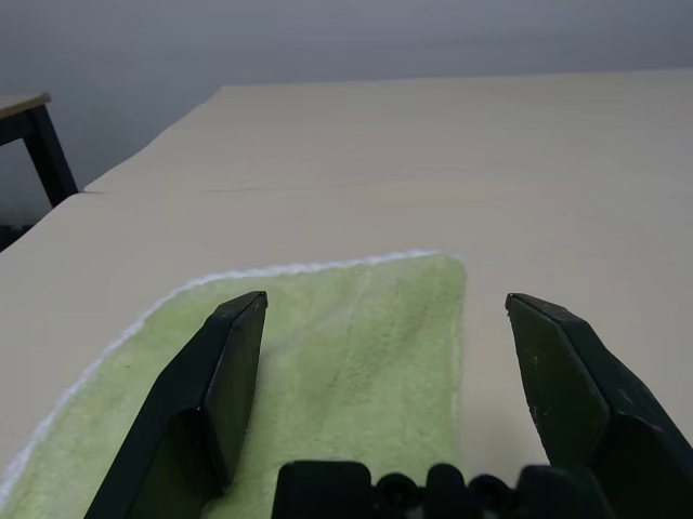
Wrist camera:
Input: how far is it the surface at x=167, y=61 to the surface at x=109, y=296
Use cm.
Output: 94.3 centimeters
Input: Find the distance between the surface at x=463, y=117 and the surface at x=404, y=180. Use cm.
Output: 27.0 centimeters
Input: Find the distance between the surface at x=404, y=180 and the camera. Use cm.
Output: 42.1 centimeters
